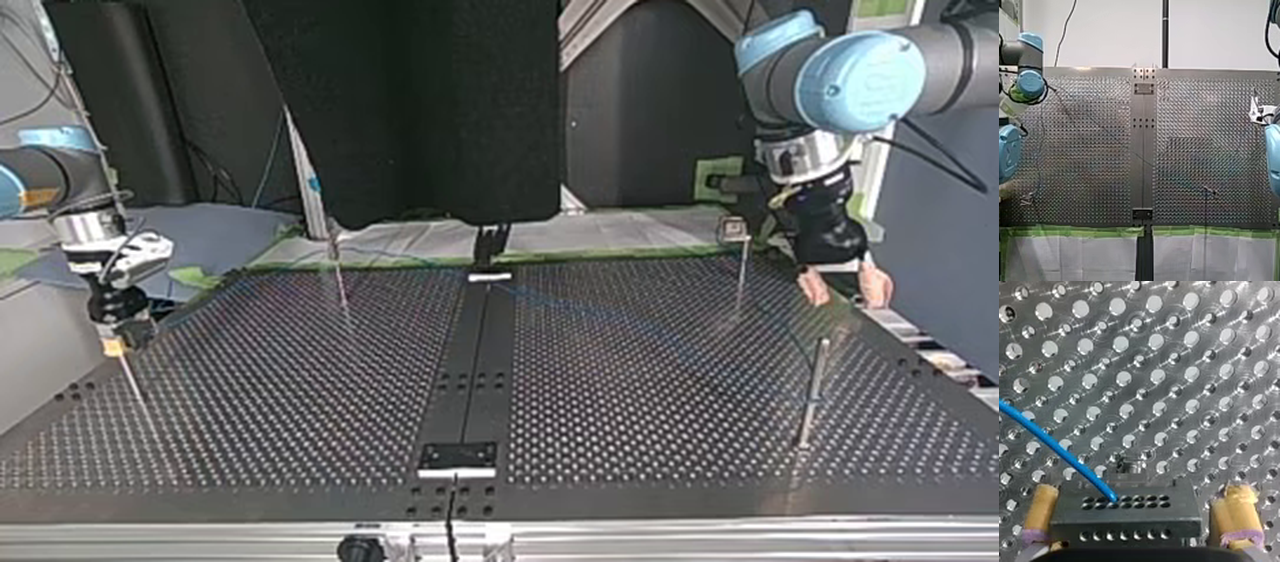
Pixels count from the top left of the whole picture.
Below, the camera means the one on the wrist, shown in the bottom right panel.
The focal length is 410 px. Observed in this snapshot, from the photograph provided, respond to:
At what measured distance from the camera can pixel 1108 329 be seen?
9.03 inches

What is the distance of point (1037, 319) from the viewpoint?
0.744 ft

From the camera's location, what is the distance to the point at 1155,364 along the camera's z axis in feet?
0.778

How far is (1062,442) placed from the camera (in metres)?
0.252

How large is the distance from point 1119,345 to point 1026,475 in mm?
102

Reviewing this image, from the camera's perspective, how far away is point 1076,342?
232 millimetres

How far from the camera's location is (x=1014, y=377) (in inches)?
9.36

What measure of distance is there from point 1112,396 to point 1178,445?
0.168ft

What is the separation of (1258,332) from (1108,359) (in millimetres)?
85

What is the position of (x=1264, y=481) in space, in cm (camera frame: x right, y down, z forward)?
(8.1, 3.9, 26.6)

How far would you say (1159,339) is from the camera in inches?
9.13

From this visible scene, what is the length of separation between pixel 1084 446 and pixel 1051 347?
6.3 cm

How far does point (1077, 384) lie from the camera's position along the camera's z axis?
24.0 centimetres

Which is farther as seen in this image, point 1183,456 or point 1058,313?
point 1183,456

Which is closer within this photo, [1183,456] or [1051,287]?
[1051,287]

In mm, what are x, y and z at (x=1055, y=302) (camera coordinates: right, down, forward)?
(-45, -64, 224)

